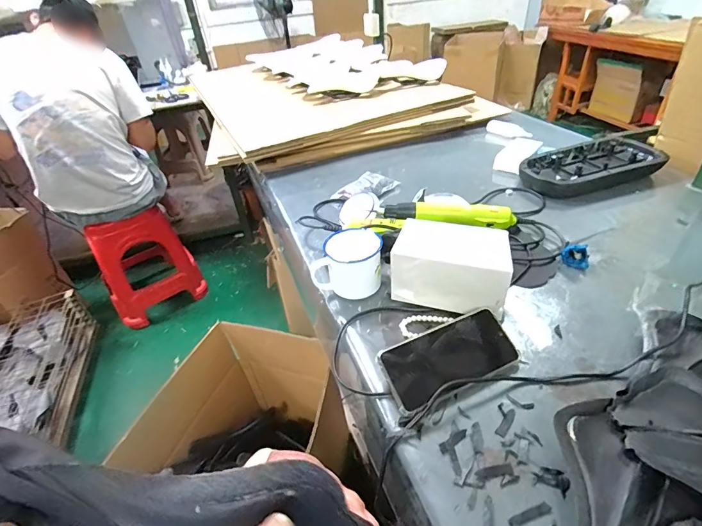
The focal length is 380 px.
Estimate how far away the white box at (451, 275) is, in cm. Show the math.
Edges: (390, 257), (512, 277)
Real span ≈ 17.8 cm
Apparent span = √((512 − 390)² + (277 − 257)²) = 124 px
Distance from the camera = focal length × real span ÷ apparent span = 380 × 17.8 ÷ 124 = 54.5 cm
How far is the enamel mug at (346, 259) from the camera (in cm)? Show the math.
Edges: (310, 265), (381, 265)
Real span ≈ 10.9 cm
Apparent span = 381 − 310 = 71 px
Distance from the camera = focal length × real span ÷ apparent span = 380 × 10.9 ÷ 71 = 58.3 cm
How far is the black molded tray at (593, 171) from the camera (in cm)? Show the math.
Edges: (525, 186), (662, 151)
Real span ≈ 30.3 cm
Apparent span = √((662 − 525)² + (186 − 151)²) = 141 px
Distance from the camera = focal length × real span ÷ apparent span = 380 × 30.3 ÷ 141 = 81.7 cm
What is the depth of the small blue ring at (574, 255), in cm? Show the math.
Edges: (560, 256), (588, 256)
Real span ≈ 4.5 cm
Apparent span = 588 − 560 = 28 px
Distance from the camera = focal length × real span ÷ apparent span = 380 × 4.5 ÷ 28 = 61.1 cm
